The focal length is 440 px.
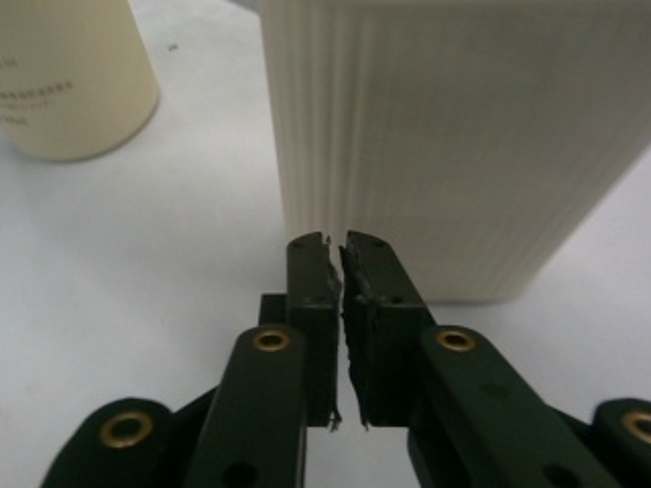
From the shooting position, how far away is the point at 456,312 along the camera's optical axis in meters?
0.166

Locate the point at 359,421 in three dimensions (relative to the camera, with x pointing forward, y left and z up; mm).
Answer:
(146, -11, -58)

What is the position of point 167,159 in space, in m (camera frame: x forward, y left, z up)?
(0.205, 0.075, 0.040)

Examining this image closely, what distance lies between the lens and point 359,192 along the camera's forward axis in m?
0.115

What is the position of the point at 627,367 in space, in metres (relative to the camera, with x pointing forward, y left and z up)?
(0.157, -0.103, -0.042)

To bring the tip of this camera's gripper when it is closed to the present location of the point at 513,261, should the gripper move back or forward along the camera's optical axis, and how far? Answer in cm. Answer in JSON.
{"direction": "forward", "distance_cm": 3.3}

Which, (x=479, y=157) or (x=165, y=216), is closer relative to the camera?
(x=479, y=157)

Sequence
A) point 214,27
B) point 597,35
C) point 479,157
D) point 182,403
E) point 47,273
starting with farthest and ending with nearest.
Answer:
point 214,27
point 47,273
point 182,403
point 479,157
point 597,35

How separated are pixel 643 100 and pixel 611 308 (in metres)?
0.098

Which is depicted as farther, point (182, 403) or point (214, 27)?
point (214, 27)

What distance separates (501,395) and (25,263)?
18.7 cm

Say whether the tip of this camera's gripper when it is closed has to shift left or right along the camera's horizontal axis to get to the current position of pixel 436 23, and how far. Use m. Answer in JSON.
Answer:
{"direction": "right", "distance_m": 0.019}

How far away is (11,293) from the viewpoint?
0.550 ft

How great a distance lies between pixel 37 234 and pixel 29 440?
0.085m

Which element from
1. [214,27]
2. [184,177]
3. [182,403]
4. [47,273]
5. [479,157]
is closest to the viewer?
[479,157]

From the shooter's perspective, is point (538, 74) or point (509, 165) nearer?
point (538, 74)

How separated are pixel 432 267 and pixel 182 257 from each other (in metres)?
0.098

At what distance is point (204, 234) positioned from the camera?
0.183 m

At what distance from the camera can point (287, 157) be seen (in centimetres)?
11.5

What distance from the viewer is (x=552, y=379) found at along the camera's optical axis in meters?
0.154

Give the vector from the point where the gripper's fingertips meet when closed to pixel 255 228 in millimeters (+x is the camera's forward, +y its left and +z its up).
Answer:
(72, 31, 13)

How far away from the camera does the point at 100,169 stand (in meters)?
0.201

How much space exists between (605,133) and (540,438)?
0.078 metres

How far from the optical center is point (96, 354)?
15.5 cm

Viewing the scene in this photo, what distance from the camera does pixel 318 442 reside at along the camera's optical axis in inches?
5.58

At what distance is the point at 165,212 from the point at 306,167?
97 millimetres

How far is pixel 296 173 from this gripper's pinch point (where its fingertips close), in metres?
0.026
